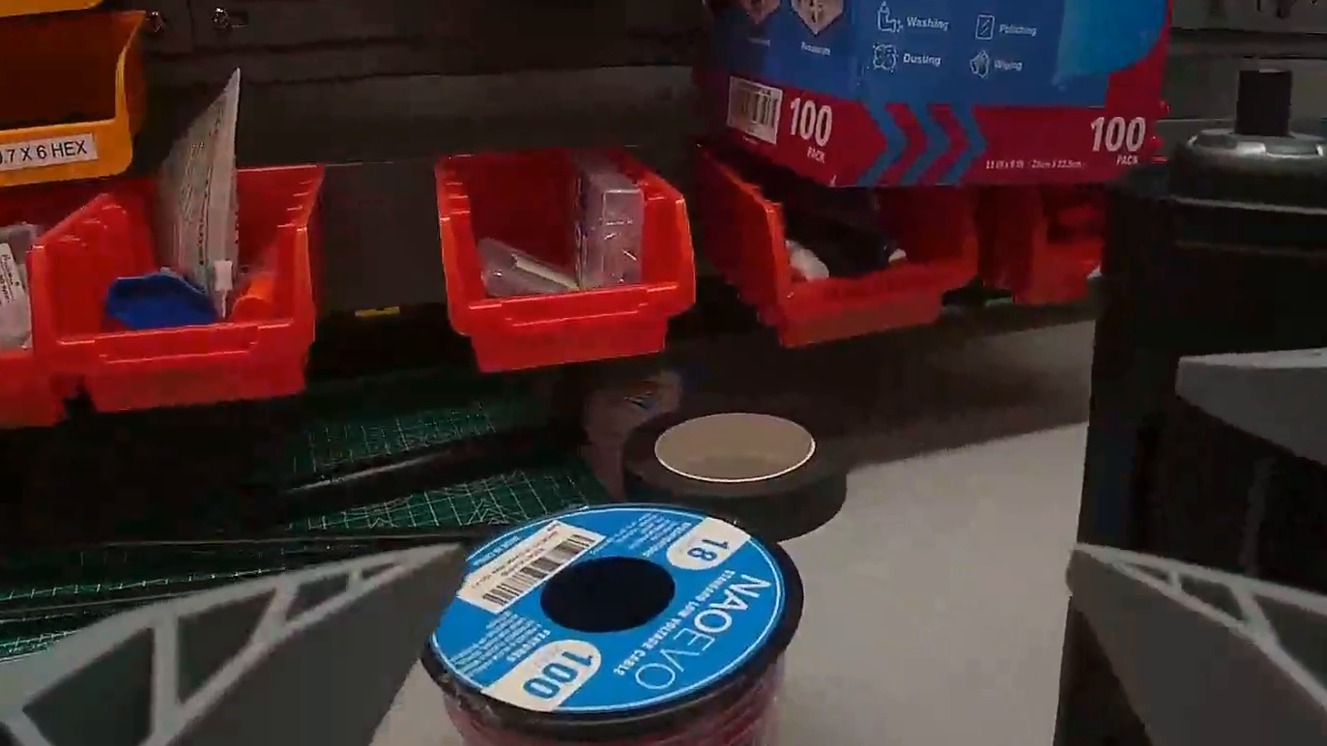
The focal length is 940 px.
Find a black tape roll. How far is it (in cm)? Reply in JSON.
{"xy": [760, 472], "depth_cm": 43.9}
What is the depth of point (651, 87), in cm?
56.2
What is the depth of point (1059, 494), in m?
0.465
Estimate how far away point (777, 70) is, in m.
0.427
